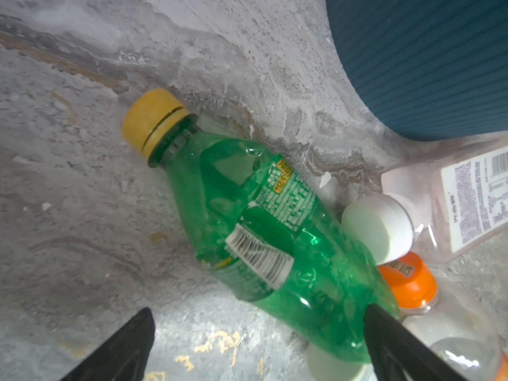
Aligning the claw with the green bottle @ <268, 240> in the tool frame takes 0.2 in right and 1.0 in up.
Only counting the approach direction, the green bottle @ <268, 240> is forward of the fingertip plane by 0.8 in.
